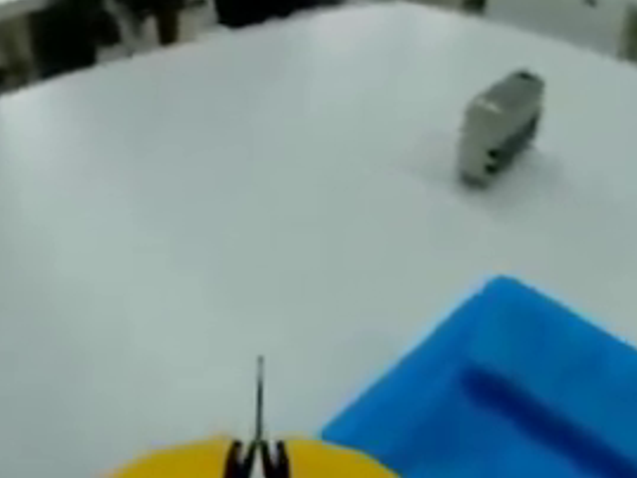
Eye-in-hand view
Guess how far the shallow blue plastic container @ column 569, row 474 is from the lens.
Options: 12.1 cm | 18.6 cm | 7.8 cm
18.6 cm
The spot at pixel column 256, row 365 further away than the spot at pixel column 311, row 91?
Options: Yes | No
No
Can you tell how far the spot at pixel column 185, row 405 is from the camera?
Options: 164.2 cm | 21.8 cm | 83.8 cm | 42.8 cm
21.8 cm
